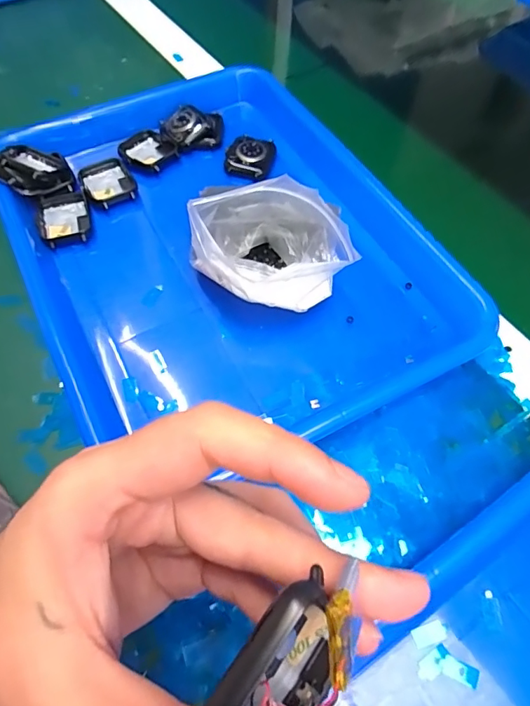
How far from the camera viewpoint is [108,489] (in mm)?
123

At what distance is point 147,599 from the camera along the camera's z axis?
0.17m

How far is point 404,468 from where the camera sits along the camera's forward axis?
0.26 m

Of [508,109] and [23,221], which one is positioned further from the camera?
[508,109]

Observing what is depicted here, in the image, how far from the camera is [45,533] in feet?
0.42

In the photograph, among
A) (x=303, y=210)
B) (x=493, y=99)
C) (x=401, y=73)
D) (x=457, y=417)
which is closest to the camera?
(x=457, y=417)

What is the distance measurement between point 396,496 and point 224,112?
352mm

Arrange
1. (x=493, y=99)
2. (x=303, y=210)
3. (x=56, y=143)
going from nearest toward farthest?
(x=303, y=210) < (x=56, y=143) < (x=493, y=99)

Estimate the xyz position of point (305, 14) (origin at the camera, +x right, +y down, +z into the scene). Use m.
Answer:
(0.079, -0.662, 0.938)

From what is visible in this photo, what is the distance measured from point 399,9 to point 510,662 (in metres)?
0.84

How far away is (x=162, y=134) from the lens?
1.310 feet

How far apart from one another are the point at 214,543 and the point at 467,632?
0.525 feet

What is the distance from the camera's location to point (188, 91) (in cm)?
40.8

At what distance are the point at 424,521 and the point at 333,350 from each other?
0.11m

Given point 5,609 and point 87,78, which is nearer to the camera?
point 5,609

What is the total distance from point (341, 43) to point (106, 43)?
556mm

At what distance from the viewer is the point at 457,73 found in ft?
5.17

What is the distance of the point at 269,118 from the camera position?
0.41 meters

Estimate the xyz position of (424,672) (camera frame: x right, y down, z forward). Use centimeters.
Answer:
(7.2, 14.4, 21.3)

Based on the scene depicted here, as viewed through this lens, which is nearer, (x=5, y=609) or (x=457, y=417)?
(x=5, y=609)

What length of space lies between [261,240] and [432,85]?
64.48 inches

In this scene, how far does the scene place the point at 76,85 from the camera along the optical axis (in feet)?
1.51

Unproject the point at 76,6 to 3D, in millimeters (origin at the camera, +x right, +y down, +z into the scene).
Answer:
(-210, -386, 535)
